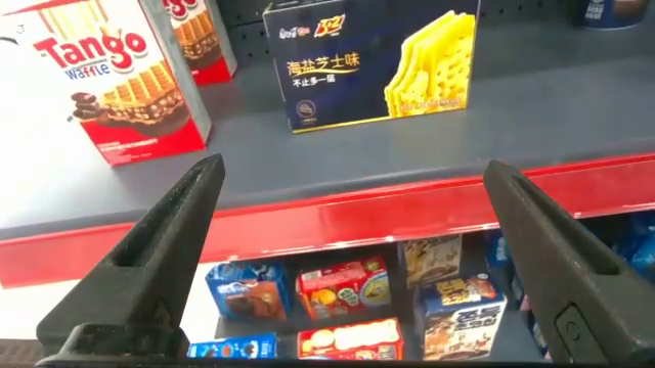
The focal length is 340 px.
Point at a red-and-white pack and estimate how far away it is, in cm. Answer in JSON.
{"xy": [103, 41], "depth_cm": 24.8}
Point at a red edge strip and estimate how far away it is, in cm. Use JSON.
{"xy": [599, 187], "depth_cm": 24.0}
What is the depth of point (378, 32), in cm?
25.7
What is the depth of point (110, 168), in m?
0.32
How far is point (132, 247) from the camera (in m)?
0.08
